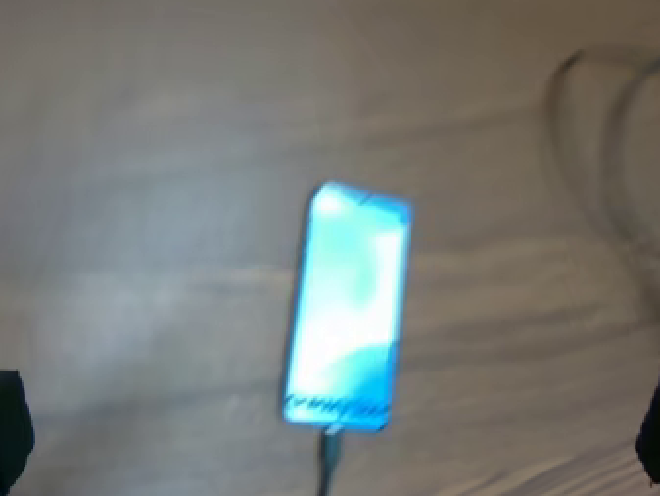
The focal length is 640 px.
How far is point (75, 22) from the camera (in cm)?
42.1
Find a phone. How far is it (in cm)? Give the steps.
Location: (349, 291)
Edge pixels: (333, 426), (364, 191)
Span in pixels = √((364 - 333)² + (426 - 191)²) = 237 px
Actual span ≈ 16.3 cm
Depth = focal length × actual span / span in pixels = 640 × 16.3 / 237 = 44.0 cm
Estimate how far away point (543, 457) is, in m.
0.48
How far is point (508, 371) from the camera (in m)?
0.48
